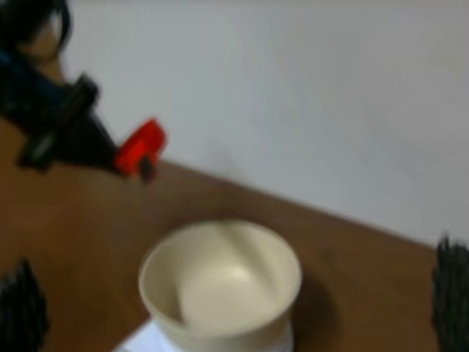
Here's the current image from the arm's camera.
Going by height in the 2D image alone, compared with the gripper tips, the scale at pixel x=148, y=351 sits lower.
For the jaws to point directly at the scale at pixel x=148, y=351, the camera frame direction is down.
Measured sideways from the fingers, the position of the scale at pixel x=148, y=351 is 8.5 cm to the left.
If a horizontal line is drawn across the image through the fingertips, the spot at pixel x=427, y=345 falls below it.
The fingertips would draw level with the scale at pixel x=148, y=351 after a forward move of 21.8 cm.
